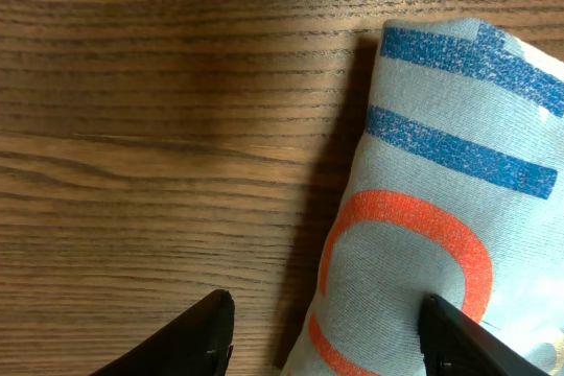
What planar move lines the claw up with the garment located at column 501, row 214, no forward motion, in inches?
The move is 2.0 inches right and 0.8 inches up.
Tell me the along-axis distance from the gripper's tips to the garment. In inches, please.
0.6 inches or so.
